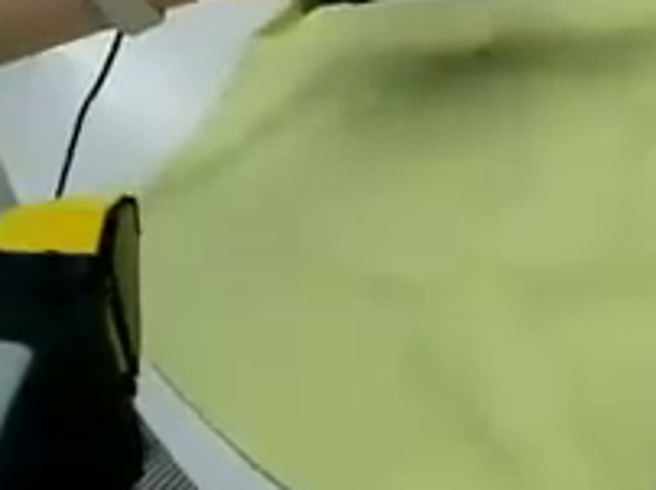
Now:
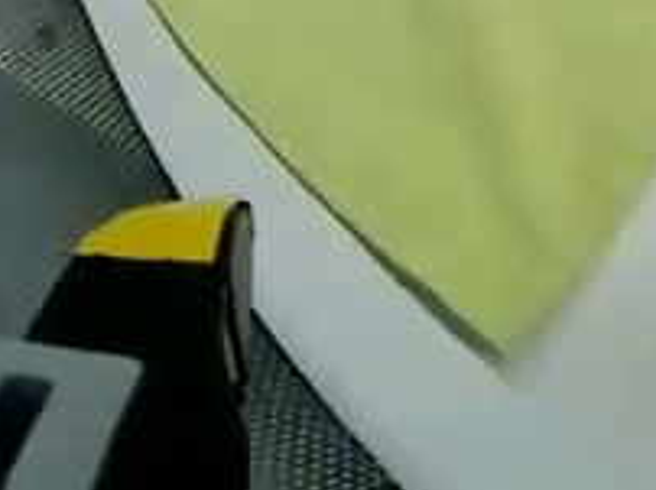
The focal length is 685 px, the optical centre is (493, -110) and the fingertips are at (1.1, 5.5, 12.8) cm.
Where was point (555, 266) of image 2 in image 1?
out of view
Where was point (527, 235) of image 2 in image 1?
out of view
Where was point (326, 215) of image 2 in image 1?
out of view
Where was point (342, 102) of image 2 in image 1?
[392, 482]
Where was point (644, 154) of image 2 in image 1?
[653, 450]
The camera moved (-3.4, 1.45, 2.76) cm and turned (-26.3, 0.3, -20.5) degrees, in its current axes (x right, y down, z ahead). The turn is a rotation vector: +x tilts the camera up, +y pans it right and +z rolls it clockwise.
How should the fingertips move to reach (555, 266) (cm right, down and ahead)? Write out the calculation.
In image 1: out of view, so can't triangulate
Estimated depth: about 12.8 cm
Right of the camera: about 1.3 cm
Down from the camera: about 7.9 cm
Offset = (right, down, depth) - fingertips = (1.3, 7.9, 12.8) - (1.1, 5.5, 12.8) = (0.2, 2.4, 0.0) cm
Between the fingers? no
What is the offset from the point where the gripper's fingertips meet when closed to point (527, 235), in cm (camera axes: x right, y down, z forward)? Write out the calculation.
In image 1: out of view, so can't triangulate
Estimated depth: about 13.5 cm
Right of the camera: about 0.7 cm
Down from the camera: about 7.5 cm
Offset = (right, down, depth) - fingertips = (0.7, 7.5, 13.5) - (1.1, 5.5, 12.8) = (-0.4, 2.0, 0.7) cm
Between the fingers? no
